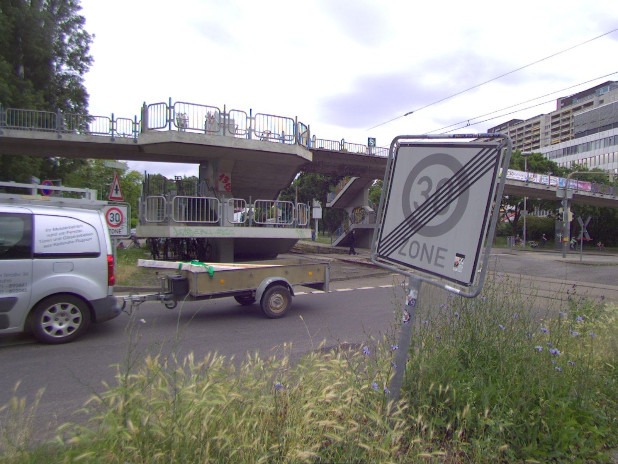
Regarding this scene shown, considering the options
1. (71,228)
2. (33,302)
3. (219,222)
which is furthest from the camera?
(219,222)

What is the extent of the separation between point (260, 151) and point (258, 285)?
26.0 ft

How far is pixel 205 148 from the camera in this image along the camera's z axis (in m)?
13.4

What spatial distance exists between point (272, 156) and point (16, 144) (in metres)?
13.5

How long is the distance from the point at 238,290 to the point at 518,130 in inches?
212

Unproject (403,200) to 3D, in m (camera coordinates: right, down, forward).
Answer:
(0.65, -0.20, 2.55)

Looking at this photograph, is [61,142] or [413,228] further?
[61,142]

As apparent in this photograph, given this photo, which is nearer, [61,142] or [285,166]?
[285,166]

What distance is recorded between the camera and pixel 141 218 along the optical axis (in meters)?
14.0

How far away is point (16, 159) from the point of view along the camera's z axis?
35.6 meters

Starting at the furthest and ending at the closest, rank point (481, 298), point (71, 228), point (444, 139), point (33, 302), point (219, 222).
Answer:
point (219, 222)
point (481, 298)
point (71, 228)
point (33, 302)
point (444, 139)

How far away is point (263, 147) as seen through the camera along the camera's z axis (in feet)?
43.2

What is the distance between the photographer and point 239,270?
657 cm

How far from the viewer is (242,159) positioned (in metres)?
15.1

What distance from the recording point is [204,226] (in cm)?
1246

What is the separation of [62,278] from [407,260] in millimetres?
4562

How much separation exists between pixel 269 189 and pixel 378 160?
9636mm

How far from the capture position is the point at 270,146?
1326 cm

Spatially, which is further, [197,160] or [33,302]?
[197,160]

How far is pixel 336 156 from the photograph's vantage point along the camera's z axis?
2392 centimetres

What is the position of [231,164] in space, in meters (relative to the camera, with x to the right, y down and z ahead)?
(-3.06, -2.57, 15.40)

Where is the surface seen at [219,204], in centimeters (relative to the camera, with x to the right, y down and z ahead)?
(-289, -87, 1265)

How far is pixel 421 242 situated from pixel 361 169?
24.3m
